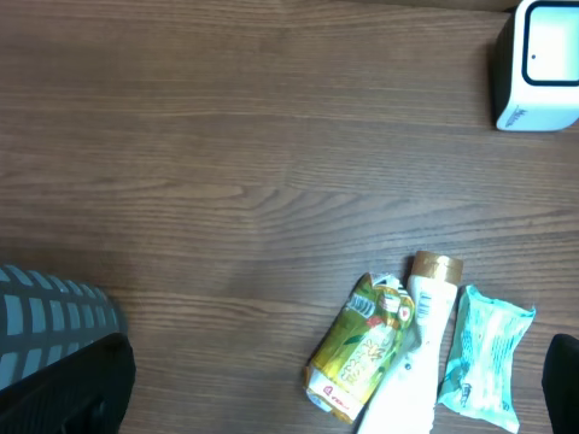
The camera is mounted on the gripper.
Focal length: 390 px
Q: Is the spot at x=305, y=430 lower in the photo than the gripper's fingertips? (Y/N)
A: Y.
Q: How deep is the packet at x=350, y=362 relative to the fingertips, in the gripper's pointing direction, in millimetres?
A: Looks like 194 mm.
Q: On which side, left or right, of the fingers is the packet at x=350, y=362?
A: That's right.
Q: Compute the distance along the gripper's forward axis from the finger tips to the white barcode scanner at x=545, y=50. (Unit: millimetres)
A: Around 367 mm to go.
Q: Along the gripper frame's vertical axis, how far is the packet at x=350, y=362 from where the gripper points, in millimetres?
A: The TCP, moving up or down in gripper coordinates to center on the packet at x=350, y=362, needs to go 205 mm down.
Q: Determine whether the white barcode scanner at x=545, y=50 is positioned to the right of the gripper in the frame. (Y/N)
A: Y
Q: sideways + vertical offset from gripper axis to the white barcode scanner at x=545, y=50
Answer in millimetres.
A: It's 220 mm right and 52 mm up in the gripper's frame.
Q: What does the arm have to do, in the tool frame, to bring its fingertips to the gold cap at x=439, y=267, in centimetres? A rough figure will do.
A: In the end effector's own frame, reaching the gold cap at x=439, y=267 takes a move of 10 cm right, 13 cm down and 25 cm forward.
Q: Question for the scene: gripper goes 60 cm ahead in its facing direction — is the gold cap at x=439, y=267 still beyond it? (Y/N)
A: N
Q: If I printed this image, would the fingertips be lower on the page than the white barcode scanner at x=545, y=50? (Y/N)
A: Y.
